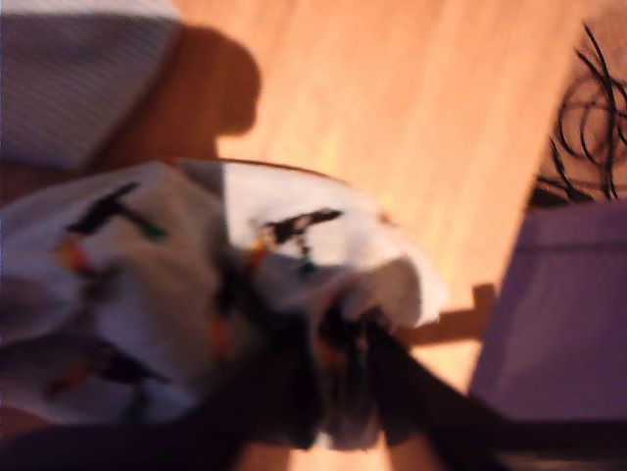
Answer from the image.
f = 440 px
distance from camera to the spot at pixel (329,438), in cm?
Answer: about 12 cm
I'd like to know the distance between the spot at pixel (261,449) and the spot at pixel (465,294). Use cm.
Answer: about 9 cm
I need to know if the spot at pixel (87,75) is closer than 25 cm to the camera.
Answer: yes
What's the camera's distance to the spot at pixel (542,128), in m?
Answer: about 0.15 m
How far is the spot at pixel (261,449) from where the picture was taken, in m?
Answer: about 0.09 m
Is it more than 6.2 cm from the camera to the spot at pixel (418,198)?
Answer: yes
